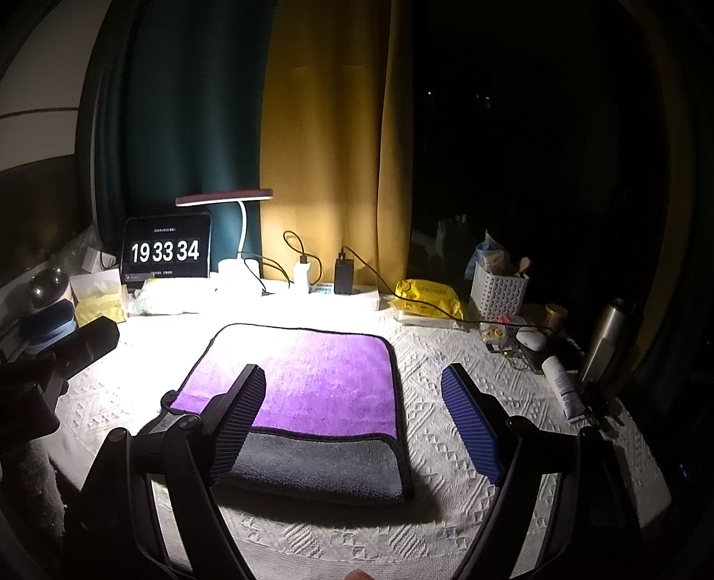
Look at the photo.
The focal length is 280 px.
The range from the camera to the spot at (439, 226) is 59.1 centimeters.
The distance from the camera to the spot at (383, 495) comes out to 19.7 centimeters.
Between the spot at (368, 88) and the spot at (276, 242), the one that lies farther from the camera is the spot at (276, 242).
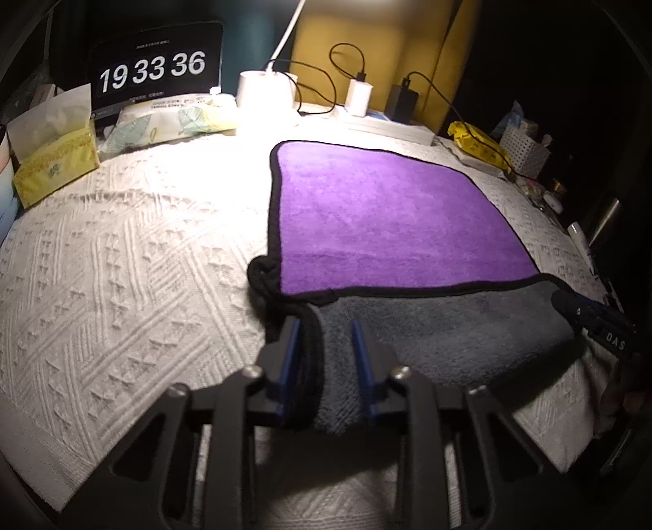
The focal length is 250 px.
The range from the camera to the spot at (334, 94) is 34.4 centimeters.
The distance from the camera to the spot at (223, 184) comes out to 20.1 centimeters.
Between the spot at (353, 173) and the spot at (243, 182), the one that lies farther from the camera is the spot at (353, 173).
